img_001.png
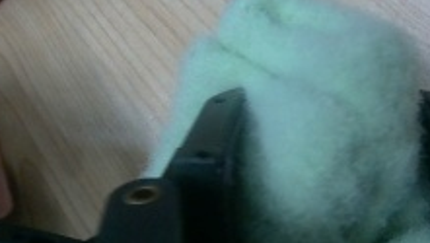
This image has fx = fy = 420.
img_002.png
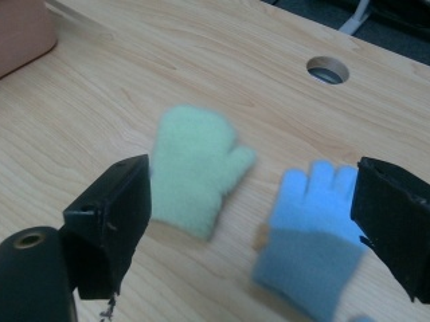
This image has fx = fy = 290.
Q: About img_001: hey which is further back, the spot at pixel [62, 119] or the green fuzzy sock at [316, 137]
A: the spot at pixel [62, 119]
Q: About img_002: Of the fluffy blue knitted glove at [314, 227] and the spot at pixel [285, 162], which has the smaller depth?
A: the fluffy blue knitted glove at [314, 227]
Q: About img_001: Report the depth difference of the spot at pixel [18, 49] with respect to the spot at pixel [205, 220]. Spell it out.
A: fourteen centimetres
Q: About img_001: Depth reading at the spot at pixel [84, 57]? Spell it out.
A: nineteen centimetres
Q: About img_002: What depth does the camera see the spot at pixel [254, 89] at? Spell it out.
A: thirty-one centimetres
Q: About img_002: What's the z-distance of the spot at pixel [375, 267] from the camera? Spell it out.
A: twenty-one centimetres
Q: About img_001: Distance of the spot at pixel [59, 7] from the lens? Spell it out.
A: twenty-one centimetres
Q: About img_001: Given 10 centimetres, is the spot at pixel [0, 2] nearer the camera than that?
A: no
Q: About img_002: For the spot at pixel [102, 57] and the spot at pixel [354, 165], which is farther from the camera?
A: the spot at pixel [102, 57]
